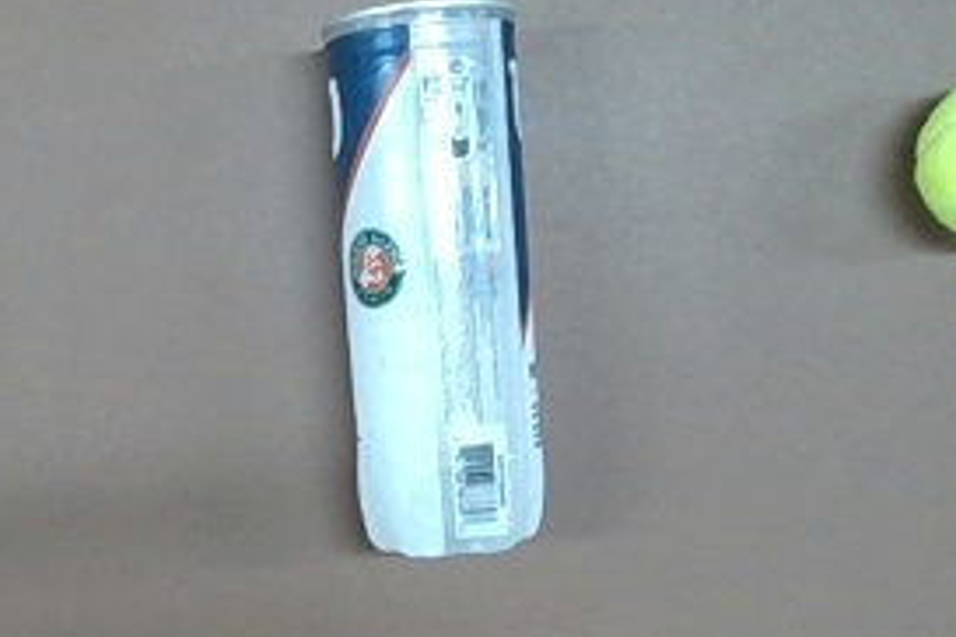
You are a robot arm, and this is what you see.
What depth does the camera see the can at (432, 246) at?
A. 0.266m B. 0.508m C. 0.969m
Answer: B
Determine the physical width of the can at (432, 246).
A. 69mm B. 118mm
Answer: A
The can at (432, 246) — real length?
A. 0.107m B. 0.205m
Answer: B
